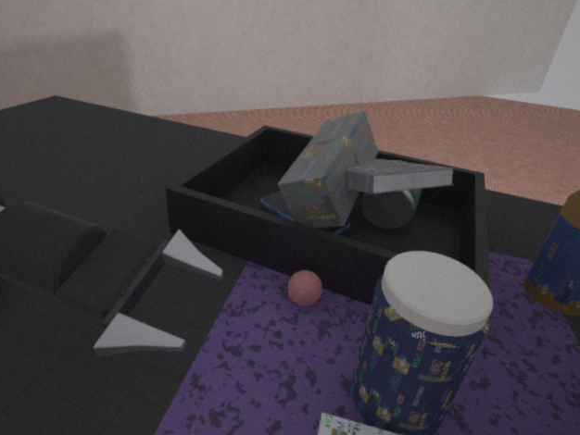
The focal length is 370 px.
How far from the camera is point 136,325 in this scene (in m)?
0.283

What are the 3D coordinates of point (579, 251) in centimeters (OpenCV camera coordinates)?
(31.9, 3.6, 42.7)

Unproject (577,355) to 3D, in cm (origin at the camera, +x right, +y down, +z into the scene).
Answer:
(30.5, 14.5, 41.9)

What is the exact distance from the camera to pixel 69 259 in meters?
0.296

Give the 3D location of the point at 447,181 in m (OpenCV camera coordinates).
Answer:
(0.200, -0.047, 0.480)

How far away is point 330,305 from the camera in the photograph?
1.467 feet

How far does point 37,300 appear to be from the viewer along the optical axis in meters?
0.416

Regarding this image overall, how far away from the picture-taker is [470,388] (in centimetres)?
37.5

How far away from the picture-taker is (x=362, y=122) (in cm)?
54.0

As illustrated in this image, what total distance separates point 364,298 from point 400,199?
0.169 metres

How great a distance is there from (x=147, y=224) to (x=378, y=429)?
0.405 metres

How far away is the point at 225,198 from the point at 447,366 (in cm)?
43.9

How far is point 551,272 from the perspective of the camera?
1.503ft

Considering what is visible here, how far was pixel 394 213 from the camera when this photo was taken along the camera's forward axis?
1.831ft

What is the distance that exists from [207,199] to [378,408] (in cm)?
30.2

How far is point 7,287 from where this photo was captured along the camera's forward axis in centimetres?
42.8
